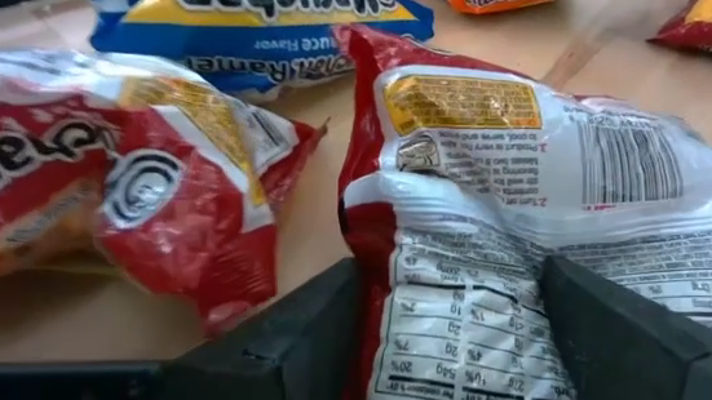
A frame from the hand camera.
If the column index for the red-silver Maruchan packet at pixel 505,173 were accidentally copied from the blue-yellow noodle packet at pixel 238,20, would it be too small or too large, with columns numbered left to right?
Too small.
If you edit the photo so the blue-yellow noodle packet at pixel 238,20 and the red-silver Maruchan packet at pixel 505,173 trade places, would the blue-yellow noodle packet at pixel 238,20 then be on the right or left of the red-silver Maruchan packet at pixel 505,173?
Right.
